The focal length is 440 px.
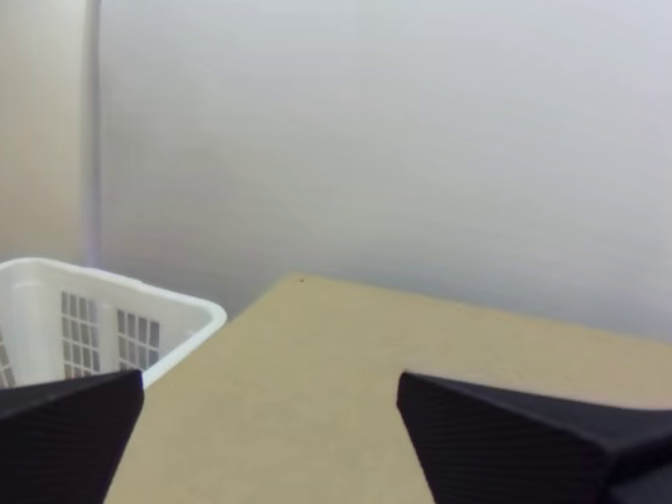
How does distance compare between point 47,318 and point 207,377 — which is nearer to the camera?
point 207,377

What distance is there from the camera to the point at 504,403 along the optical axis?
0.229ft

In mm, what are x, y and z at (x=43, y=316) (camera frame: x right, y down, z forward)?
(-457, 100, 568)

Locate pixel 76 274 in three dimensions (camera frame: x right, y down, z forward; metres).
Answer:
(-0.373, 0.029, 0.549)

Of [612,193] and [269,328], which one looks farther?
[612,193]

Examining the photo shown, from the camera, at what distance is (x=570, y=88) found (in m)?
0.504

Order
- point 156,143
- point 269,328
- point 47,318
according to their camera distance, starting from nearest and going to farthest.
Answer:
point 269,328 < point 47,318 < point 156,143

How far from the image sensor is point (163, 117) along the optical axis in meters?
0.654

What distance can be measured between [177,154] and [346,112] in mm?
286

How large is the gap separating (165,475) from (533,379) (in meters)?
0.337

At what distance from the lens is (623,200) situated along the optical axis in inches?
20.42

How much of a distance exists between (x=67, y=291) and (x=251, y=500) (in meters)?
0.495

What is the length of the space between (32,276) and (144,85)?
370mm

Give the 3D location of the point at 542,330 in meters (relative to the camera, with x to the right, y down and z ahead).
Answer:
(0.263, 0.094, 0.498)

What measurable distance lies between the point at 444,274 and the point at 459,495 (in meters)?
0.549

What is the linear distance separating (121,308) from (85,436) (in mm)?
526

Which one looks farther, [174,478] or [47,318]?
[47,318]

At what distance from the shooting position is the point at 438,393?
0.090 m

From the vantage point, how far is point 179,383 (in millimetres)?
328

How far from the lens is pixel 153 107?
65.3cm

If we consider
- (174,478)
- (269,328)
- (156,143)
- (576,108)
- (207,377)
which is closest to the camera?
(174,478)

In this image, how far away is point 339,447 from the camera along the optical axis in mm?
279

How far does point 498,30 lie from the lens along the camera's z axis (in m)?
0.508
